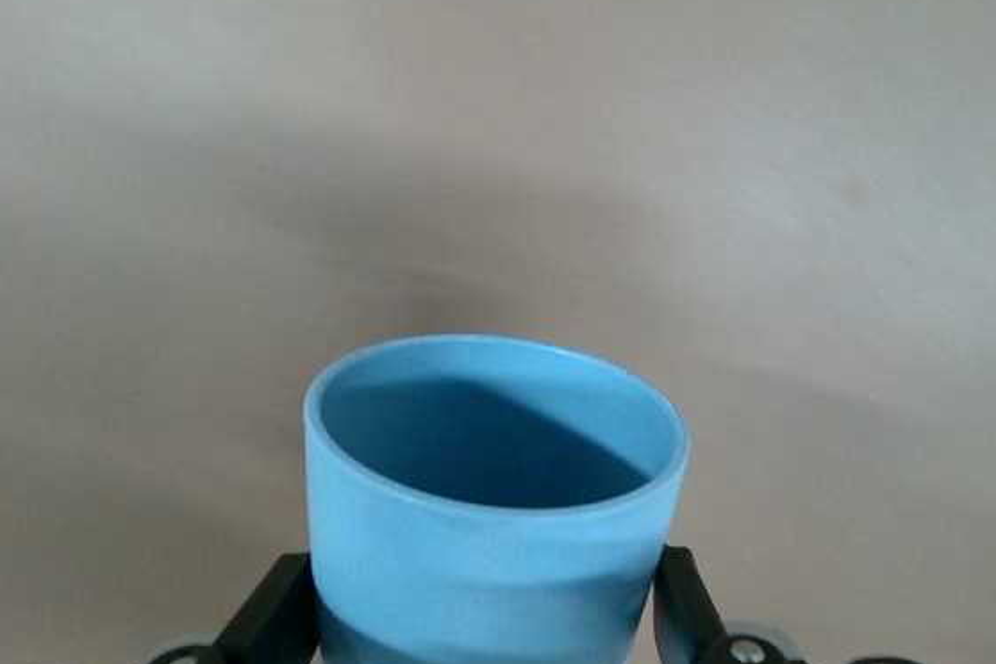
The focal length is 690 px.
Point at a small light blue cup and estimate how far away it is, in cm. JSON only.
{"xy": [497, 477], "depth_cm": 18.0}
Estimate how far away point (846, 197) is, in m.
0.265
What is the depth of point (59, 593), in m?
0.342
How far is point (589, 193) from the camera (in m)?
0.275
